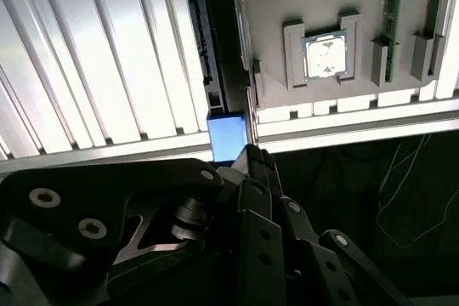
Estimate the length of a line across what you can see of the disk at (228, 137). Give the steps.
True size ≈ 2.0 cm
Endpoints: (209, 140), (246, 135)
Apparent size = √((246 − 209)² + (140 − 135)²) = 37 px
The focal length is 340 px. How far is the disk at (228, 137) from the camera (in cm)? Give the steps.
Distance from the camera = focal length × true size ÷ apparent size = 340 × 2.0 ÷ 37 = 18.4 cm
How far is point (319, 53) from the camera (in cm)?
28.8
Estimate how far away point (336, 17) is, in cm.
28.2
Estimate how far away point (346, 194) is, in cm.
137.9
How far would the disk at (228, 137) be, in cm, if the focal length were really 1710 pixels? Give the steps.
Distance from the camera = focal length × true size ÷ apparent size = 1710 × 2.0 ÷ 37 = 92.4 cm
